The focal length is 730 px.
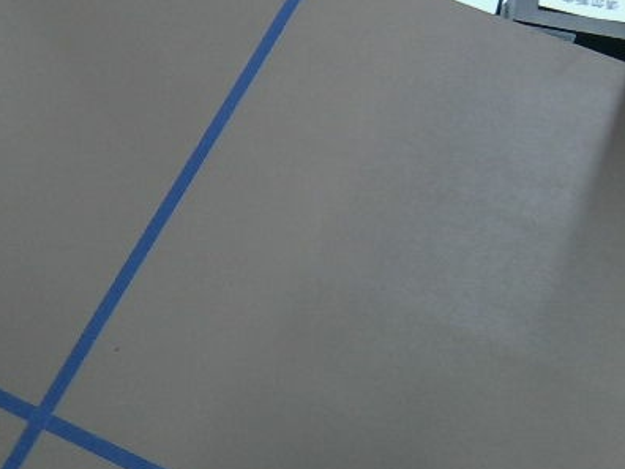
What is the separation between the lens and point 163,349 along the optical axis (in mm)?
461

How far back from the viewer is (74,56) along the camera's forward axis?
552mm

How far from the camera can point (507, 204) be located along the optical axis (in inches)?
19.44

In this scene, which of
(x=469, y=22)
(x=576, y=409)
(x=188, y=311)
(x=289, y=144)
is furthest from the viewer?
(x=469, y=22)

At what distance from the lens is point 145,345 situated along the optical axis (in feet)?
1.518

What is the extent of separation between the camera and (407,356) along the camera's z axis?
17.87 inches

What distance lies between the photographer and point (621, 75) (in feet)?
1.746

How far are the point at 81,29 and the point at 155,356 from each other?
0.851ft

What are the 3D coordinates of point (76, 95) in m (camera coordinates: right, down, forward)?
(-0.168, -0.098, 0.539)

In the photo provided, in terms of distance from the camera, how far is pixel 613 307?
1.515ft

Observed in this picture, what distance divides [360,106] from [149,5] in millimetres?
180

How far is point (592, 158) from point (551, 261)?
0.085 m

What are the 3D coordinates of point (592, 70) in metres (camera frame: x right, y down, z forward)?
(0.205, -0.120, 0.535)

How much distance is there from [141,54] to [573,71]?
12.45 inches

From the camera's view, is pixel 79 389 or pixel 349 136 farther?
pixel 349 136

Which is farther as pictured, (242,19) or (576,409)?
(242,19)

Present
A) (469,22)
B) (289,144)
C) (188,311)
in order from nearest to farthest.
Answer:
(188,311) → (289,144) → (469,22)

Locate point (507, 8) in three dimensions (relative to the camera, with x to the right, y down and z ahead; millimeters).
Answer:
(171, -197, 647)

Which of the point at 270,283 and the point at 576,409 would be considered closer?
the point at 576,409

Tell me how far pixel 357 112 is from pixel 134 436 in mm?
265

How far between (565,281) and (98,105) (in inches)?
13.63

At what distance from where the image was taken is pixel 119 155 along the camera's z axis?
51.8 cm

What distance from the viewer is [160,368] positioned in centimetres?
45.6
